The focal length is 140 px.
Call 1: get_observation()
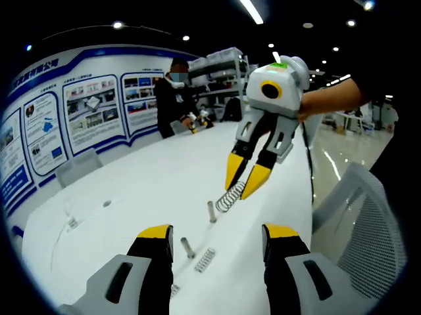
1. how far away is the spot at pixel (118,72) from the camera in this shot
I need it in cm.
150.5 centimeters
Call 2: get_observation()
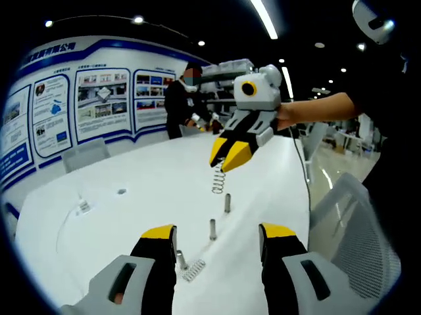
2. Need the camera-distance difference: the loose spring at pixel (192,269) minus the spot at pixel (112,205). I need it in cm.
-15.2 centimeters
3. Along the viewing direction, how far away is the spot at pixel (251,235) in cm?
28.2 centimeters
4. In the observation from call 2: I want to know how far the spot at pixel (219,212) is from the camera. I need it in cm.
36.5 centimeters
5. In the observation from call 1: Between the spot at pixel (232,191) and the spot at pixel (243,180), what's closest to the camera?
The spot at pixel (232,191)
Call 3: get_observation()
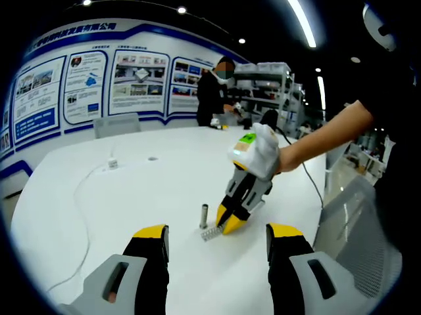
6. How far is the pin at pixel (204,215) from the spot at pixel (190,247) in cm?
6.7 centimeters
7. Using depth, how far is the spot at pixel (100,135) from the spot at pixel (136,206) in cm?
86.0 centimeters
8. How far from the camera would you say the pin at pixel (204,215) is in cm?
24.2 centimeters
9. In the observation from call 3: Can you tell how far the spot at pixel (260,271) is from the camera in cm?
16.9 centimeters
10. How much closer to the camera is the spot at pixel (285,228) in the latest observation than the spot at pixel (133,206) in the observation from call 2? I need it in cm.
28.0 centimeters
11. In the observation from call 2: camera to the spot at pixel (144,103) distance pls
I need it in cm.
204.4 centimeters
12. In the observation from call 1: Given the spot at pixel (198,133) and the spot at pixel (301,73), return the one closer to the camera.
The spot at pixel (301,73)
